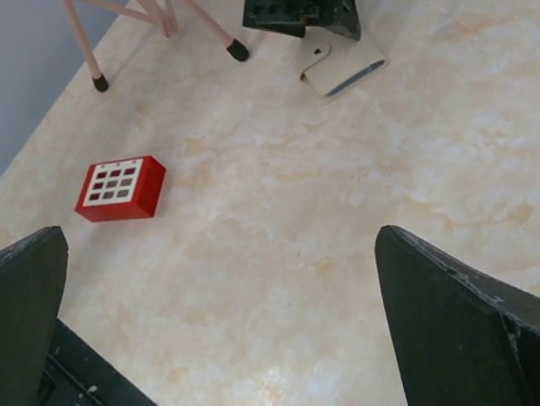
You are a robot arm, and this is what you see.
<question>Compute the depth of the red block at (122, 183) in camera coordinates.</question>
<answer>About 60.8 centimeters.</answer>
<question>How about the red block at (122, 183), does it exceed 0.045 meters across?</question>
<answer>yep</answer>
